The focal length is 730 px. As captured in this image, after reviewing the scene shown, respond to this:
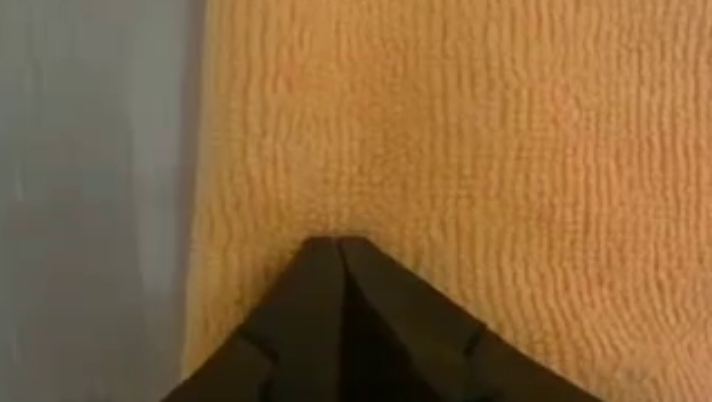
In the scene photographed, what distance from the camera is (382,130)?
10.5cm

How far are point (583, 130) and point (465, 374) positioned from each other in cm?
5.6

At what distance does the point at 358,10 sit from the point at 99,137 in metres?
0.041

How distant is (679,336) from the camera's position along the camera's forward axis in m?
0.117

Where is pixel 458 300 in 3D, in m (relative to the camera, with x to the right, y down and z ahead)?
(0.014, 0.014, 0.108)

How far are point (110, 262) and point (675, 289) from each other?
0.083 m

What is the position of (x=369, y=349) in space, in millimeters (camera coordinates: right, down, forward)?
(1, 16, 83)

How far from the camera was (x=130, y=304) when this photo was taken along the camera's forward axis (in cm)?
9.2

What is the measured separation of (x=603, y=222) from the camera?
11.3 centimetres

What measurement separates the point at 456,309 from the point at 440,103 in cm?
3.5

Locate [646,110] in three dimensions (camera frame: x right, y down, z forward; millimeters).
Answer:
(43, -14, 115)

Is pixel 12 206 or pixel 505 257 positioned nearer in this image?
pixel 12 206

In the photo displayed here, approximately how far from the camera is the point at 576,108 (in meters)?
0.111

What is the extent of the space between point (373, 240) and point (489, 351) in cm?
3.5

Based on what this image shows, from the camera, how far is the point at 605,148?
11.3 cm

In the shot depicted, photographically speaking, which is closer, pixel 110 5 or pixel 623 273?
pixel 110 5

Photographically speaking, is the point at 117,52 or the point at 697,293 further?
the point at 697,293

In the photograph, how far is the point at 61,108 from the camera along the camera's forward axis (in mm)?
88

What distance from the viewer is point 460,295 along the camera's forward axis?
0.353 feet

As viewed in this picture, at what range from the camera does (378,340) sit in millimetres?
79

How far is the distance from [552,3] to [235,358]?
73 mm
